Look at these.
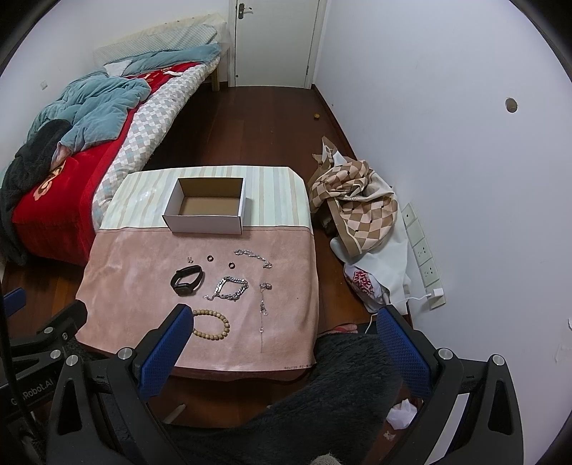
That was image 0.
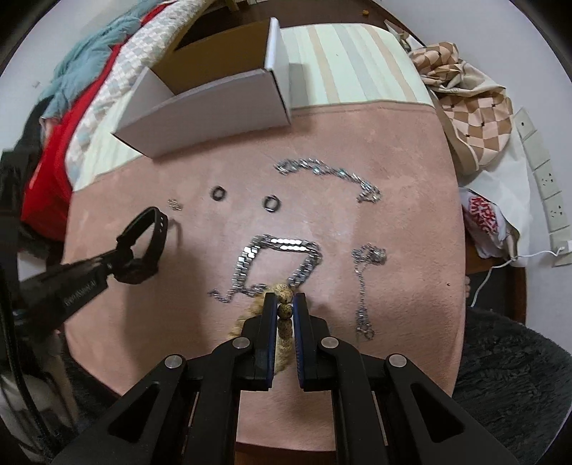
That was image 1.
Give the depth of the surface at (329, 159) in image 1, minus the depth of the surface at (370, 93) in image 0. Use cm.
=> -82.3 cm
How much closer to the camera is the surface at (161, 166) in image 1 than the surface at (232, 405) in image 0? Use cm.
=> 42.9 cm
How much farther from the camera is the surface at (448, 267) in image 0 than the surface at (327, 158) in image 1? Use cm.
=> 43.8 cm
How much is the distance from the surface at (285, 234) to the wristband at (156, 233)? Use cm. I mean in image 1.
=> 10.2 cm
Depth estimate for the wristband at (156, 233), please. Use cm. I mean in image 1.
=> 15.0 cm
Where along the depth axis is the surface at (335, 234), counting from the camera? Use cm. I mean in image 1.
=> 16.3 cm
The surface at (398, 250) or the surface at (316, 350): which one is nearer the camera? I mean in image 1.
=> The surface at (316, 350)
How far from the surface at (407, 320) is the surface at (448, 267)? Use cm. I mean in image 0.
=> 32.8 cm
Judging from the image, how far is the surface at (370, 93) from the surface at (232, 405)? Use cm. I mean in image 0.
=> 167.0 cm
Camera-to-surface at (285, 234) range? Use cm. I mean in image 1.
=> 17.1 cm
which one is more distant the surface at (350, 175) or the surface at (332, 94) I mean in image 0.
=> The surface at (332, 94)
